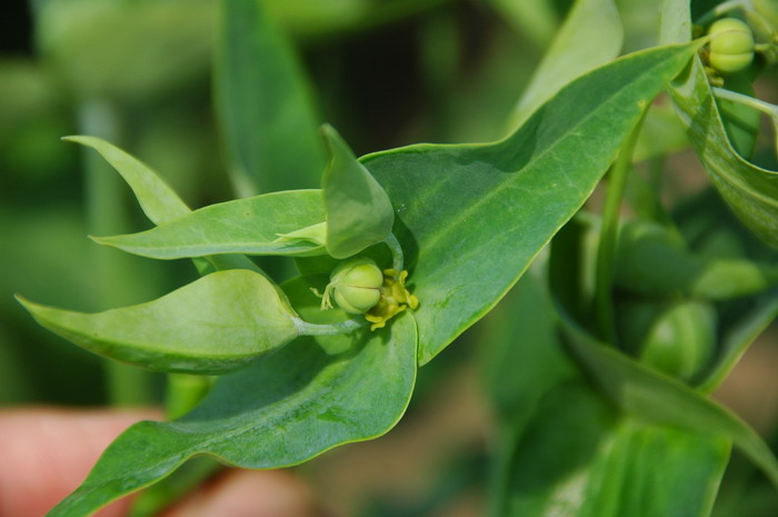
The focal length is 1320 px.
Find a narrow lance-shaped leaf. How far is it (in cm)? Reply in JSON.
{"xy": [509, 191], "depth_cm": 15.5}
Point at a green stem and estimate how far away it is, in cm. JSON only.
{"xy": [610, 239], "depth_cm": 17.4}
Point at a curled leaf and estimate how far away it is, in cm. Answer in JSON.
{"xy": [185, 325], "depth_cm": 14.7}
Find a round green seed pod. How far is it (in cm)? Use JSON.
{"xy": [681, 339], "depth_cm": 18.6}
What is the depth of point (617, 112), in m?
0.15
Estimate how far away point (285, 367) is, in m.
0.16
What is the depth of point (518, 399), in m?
0.24
